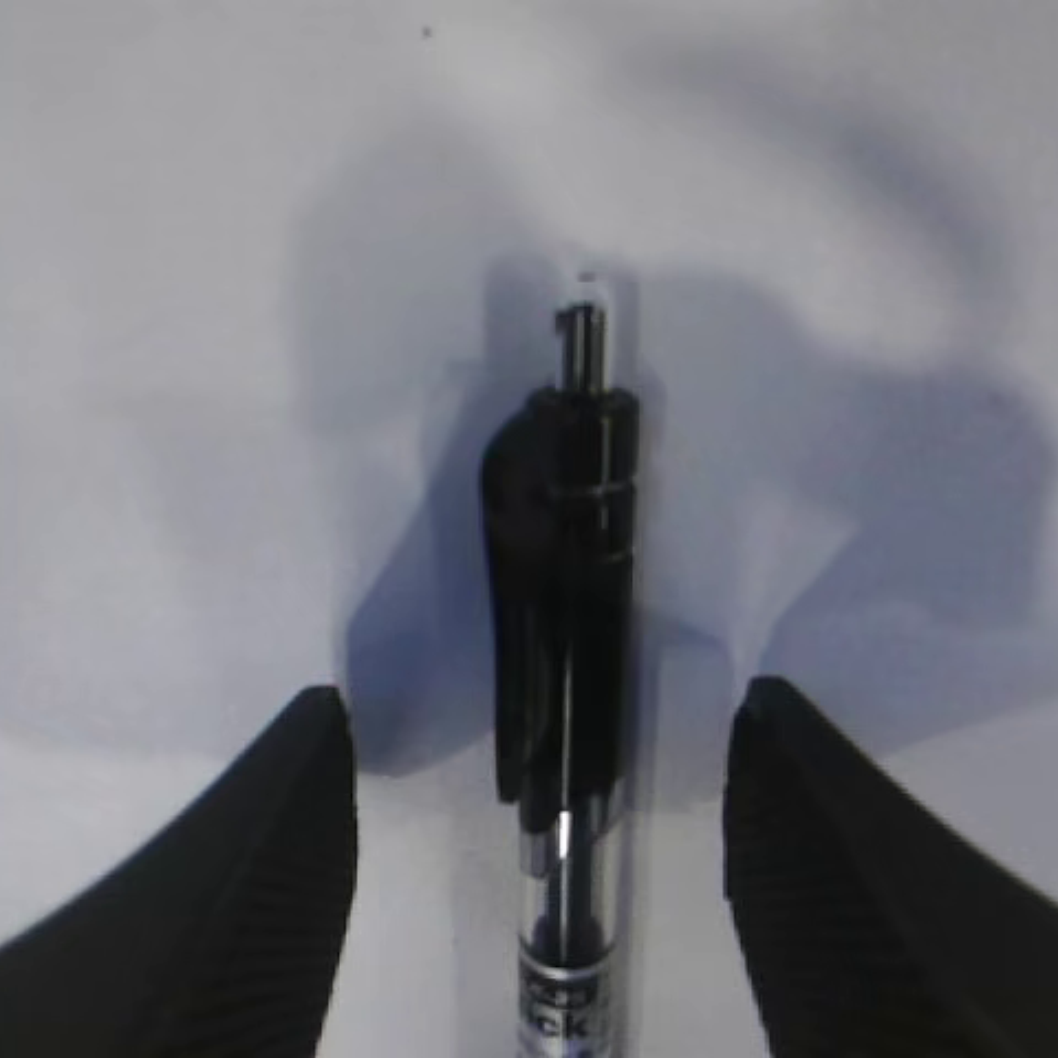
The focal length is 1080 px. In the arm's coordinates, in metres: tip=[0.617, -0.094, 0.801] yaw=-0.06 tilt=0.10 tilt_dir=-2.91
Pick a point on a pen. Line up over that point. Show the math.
Pen: pixel (569, 664)
Spot straight below the gripper: (530, 713)
Offset right in the image: about 0.004 m
Offset up in the image: about 0.011 m
Image right, in the arm's axes = (cos(yaw), sin(yaw)) = (cos(-0.06), sin(-0.06)) = (0.998, -0.060)
Image up, in the arm's axes = (-sin(yaw), cos(yaw)) = (0.060, 0.998)
Move = offset right * image right + offset up * image up = 0.004 * (0.998, -0.060) + 0.011 * (0.060, 0.998) = (0.005, 0.011) m
New position = tip + move = (0.617, -0.094) + (0.005, 0.011) = (0.622, -0.083) m
Length of the move = sqrt(0.005^2 + 0.011^2) = 0.012 m
Lined up to begin with (within 0.02 m)? 0.012 < 0.02, so yes
